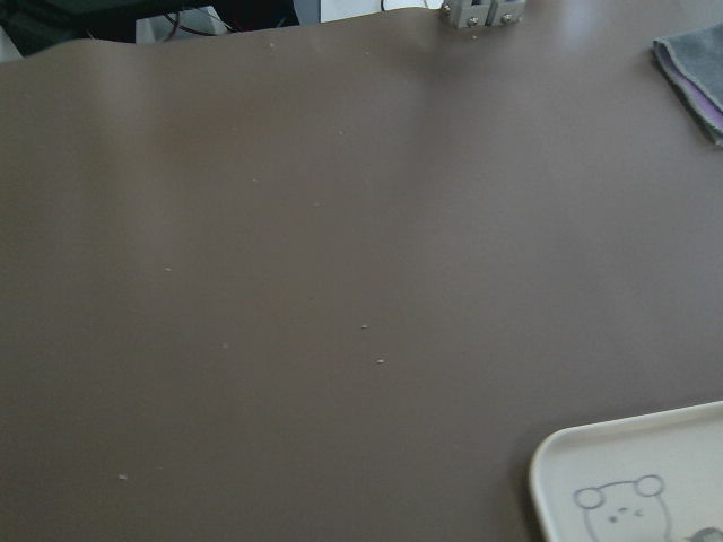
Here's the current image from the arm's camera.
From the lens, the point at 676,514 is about 32.6 cm away.
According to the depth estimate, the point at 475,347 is 36.1 cm from the camera.
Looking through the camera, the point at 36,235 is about 36.9 cm away.
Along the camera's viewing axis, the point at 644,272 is 39.5 cm out.
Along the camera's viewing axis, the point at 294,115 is 42.7 cm out.
